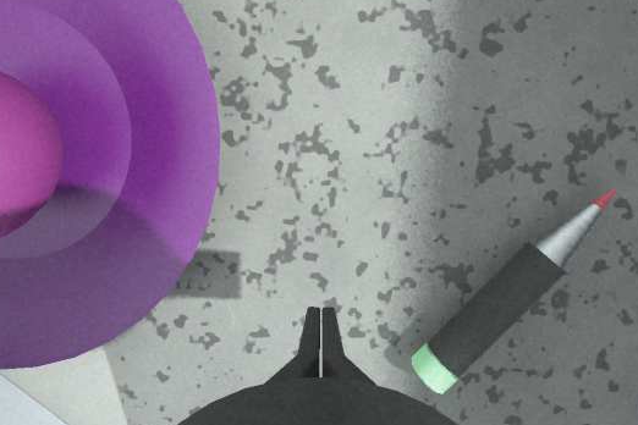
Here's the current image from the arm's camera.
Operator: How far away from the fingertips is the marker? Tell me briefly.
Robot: It measures 3.1in.
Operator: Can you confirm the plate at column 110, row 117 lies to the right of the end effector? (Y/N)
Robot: N
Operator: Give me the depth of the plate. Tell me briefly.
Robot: Roughly 7.6in.
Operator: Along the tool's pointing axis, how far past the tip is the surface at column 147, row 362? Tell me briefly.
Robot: I'd say 1.9in.
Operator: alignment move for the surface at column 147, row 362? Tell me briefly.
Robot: 3.2in to the left and 1.6in down, roughly.
